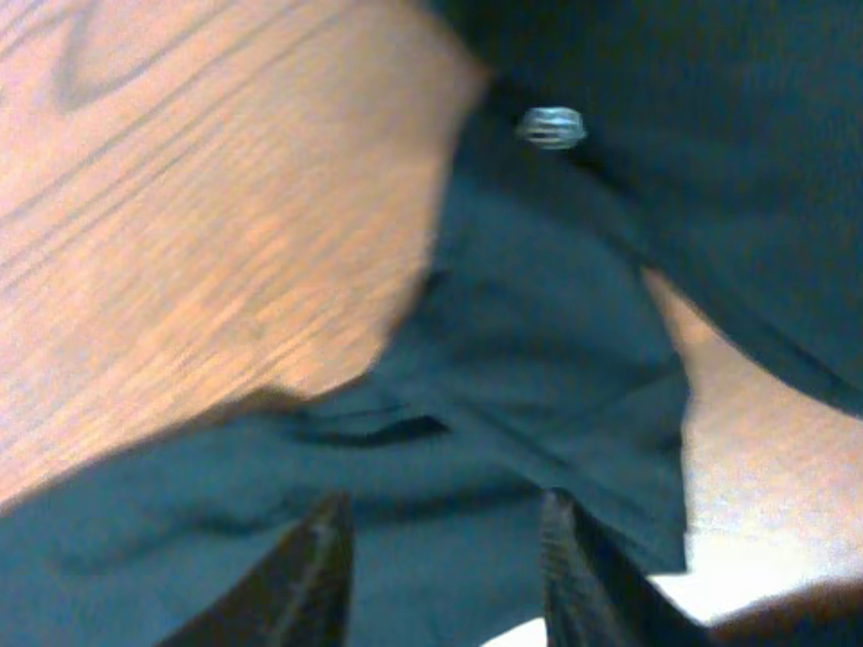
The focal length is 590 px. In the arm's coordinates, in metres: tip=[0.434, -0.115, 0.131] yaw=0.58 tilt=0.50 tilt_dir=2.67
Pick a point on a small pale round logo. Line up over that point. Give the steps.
Small pale round logo: at (551, 126)
Spot straight below the gripper: (537, 416)
Offset right in the image ~ 0.005 m
Offset up in the image ~ 0.106 m
Image right, in the arm's axes = (cos(yaw), sin(yaw)) = (cos(0.58), sin(0.58)) = (0.836, 0.548)
Image up, in the arm's axes = (-sin(yaw), cos(yaw)) = (-0.548, 0.836)
Move = offset right * image right + offset up * image up = 0.005 * (0.836, 0.548) + 0.106 * (-0.548, 0.836) = (-0.054, 0.091) m
Target = tip + move = (0.434, -0.115) + (-0.054, 0.091) = (0.380, -0.024) m
Length of the move = sqrt((-0.054)**2 + 0.091**2) = 0.106 m
Lined up before moving (within 0.02 m)? 0.106 >= 0.02, so no
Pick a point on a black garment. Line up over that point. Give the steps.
Black garment: at (795, 169)
Spot straight below the gripper: (537, 416)
Offset right in the image ~ 0.084 m
Offset up in the image ~ 0.085 m
Image right, in the arm's axes = (cos(yaw), sin(yaw)) = (cos(0.58), sin(0.58)) = (0.836, 0.548)
Image up, in the arm's axes = (-sin(yaw), cos(yaw)) = (-0.548, 0.836)
Move = offset right * image right + offset up * image up = 0.084 * (0.836, 0.548) + 0.085 * (-0.548, 0.836) = (0.024, 0.117) m
Target = tip + move = (0.434, -0.115) + (0.024, 0.117) = (0.458, 0.002) m
Length of the move = sqrt(0.024**2 + 0.117**2) = 0.119 m
Lined up before moving (within 0.02 m)? 0.119 >= 0.02, so no
